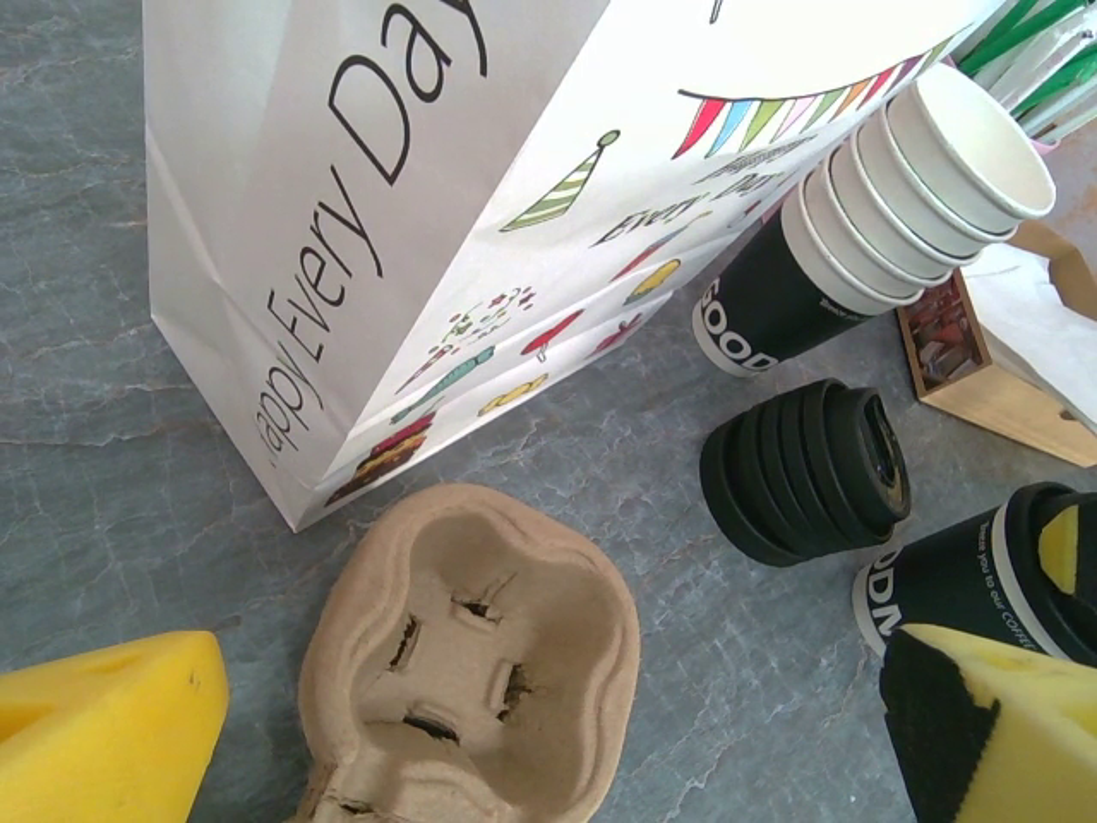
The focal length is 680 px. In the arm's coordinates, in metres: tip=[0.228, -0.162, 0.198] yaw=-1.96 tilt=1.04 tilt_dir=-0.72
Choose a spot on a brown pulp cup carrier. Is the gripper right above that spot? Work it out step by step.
Brown pulp cup carrier: at (470, 672)
Where the gripper would land: (346, 723)
Gap right in the picture ≈ 0.053 m
Gap up in the picture ≈ 0.022 m
Picture right, in the arm's axes = (cos(yaw), sin(yaw)) = (cos(-1.96), sin(-1.96)) = (-0.379, -0.925)
Picture up, in the arm's axes = (-sin(yaw), cos(yaw)) = (0.925, -0.379)
Move = gap right * picture right + gap up * picture up = 0.053 * (-0.379, -0.925) + 0.022 * (0.925, -0.379) = (0.000, -0.057) m
New position = tip + move = (0.228, -0.162) + (0.000, -0.057) = (0.228, -0.219) m
Length of the move = sqrt(0.000^2 + (-0.057)^2) = 0.057 m
Lined up (within 0.02 m)? 0.057 >= 0.02, so no
